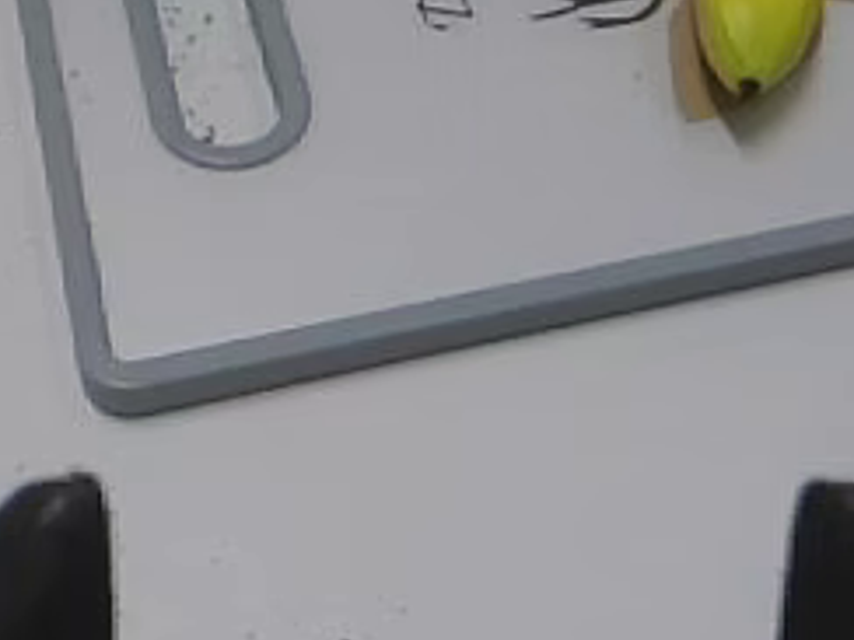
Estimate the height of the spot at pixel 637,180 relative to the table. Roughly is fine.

0.00 meters

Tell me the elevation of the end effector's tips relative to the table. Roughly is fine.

0.23 meters

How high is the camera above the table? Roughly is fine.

0.35 meters

